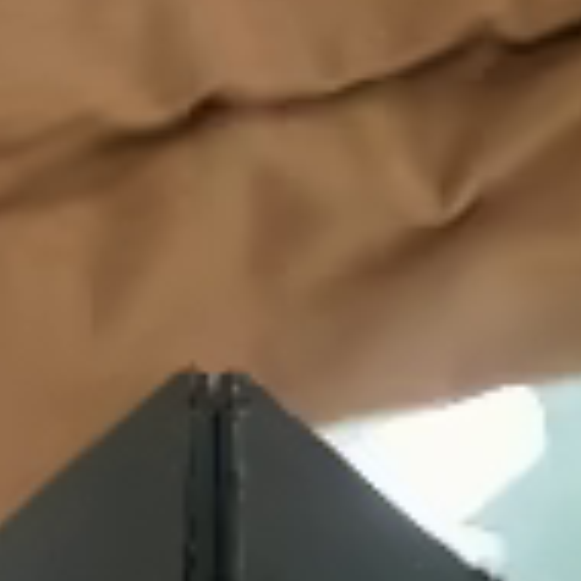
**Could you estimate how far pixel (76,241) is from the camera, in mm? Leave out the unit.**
343

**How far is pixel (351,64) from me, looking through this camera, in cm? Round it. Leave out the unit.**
38

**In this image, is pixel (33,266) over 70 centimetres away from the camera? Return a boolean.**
false

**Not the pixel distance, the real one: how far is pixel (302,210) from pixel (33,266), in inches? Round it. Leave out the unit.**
3

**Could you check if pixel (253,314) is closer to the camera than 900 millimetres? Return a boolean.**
true

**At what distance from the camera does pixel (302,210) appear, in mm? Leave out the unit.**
381

